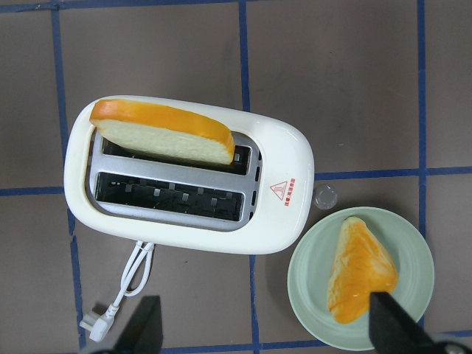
[INFO] delta to the small round knob (gripper frame) (metres; positive means left and down and forward): [-0.071, -0.020, 0.167]
